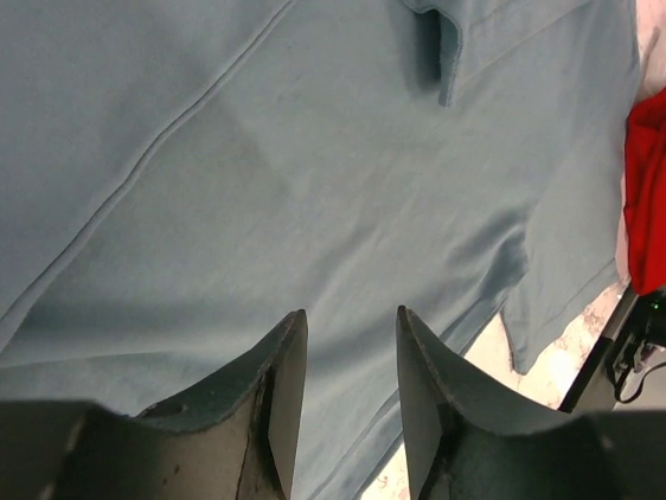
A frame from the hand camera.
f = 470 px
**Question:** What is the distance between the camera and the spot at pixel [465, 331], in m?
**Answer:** About 0.30 m.

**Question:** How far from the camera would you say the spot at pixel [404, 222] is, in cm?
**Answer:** About 25 cm.

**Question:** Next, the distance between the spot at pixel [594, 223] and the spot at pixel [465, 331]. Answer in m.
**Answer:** About 0.20 m.

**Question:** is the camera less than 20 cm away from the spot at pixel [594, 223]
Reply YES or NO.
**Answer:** NO.

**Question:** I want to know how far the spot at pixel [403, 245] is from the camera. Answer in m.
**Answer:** About 0.25 m.

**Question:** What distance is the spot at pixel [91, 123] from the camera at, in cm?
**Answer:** About 15 cm.

